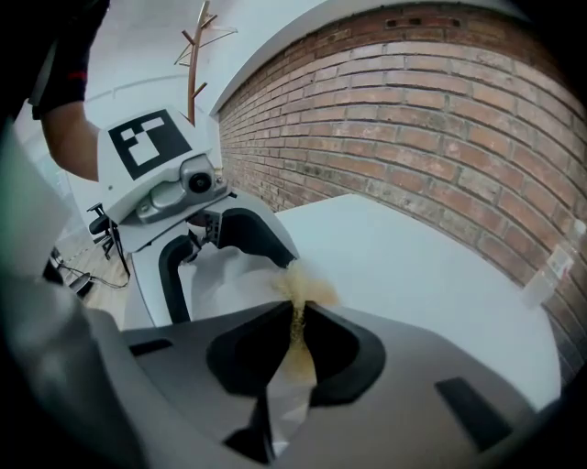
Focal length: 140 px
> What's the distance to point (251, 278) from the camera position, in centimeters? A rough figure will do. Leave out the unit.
15
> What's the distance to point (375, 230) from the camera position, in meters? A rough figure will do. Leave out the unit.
0.26
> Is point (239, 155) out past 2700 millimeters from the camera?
nope
